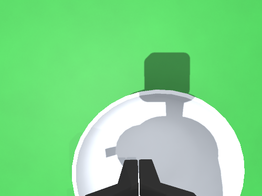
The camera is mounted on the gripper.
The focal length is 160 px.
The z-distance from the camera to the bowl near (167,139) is 0.16 metres.
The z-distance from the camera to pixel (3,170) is 0.17 metres.
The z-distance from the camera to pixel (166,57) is 0.16 metres.
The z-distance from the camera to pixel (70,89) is 0.16 metres.
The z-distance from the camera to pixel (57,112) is 0.17 metres.
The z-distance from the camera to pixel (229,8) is 0.16 metres.
